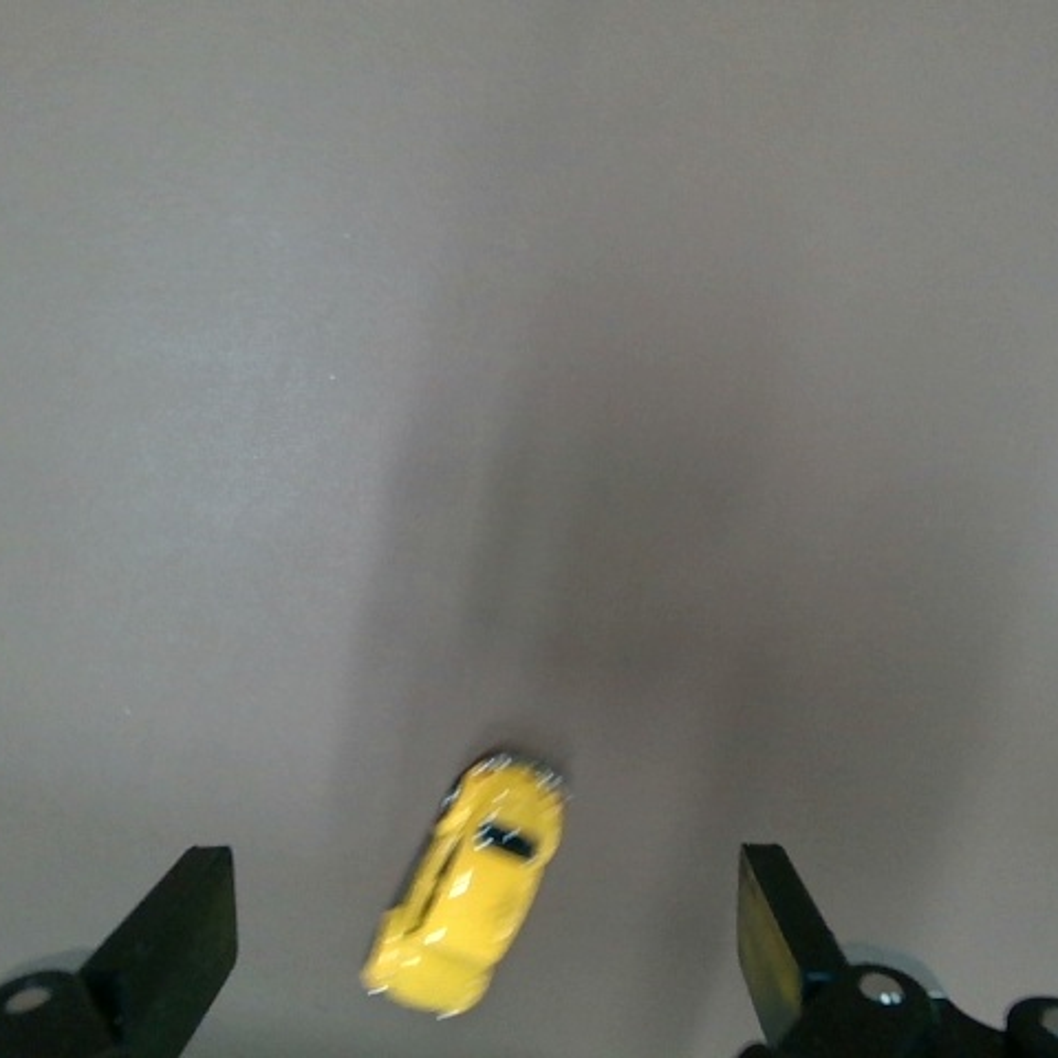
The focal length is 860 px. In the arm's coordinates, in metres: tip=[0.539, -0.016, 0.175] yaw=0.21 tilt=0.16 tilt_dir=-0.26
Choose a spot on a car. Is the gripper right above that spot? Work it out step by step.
Car: at (470, 882)
Going straight down, the gripper lands at: (451, 623)
Offset right in the image ≈ 0.002 m
Offset up in the image ≈ -0.091 m
Image right, in the arm's axes = (cos(yaw), sin(yaw)) = (cos(0.21), sin(0.21)) = (0.978, 0.208)
Image up, in the arm's axes = (-sin(yaw), cos(yaw)) = (-0.208, 0.978)
Move = offset right · image right + offset up · image up = 0.002 · (0.978, 0.208) + (-0.091) · (-0.208, 0.978) = (0.021, -0.089) m
New position = tip + move = (0.539, -0.016) + (0.021, -0.089) = (0.560, -0.105) m
Length of the move = √(0.021² + (-0.089)²) = 0.091 m
Lined up (within 0.02 m)? 0.091 ≥ 0.02, so no
